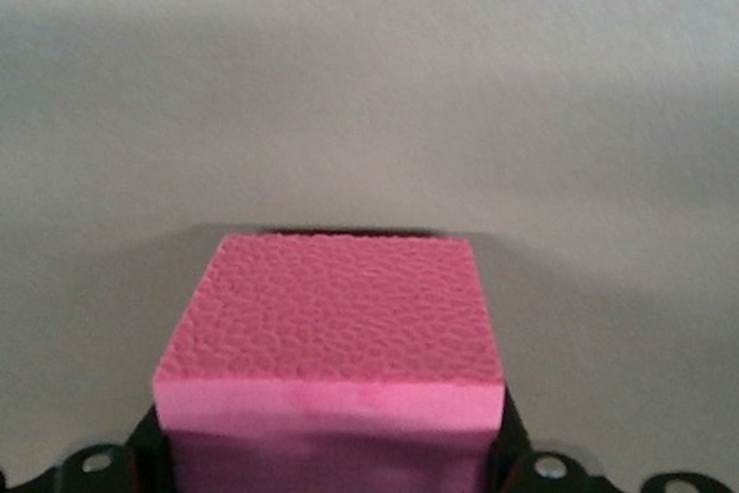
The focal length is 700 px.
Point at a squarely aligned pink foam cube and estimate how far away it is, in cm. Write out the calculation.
Position in the image: (329, 375)
Endpoints: (157, 407), (502, 407)
Size in the image = 502 − 157 = 345 px
True size ≈ 6.0 cm
Distance from the camera = focal length × true size ÷ size in the image = 700 × 6.0 ÷ 345 = 12.2 cm
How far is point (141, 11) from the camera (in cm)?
17.1
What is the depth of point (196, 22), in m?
0.172
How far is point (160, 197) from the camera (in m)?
0.182
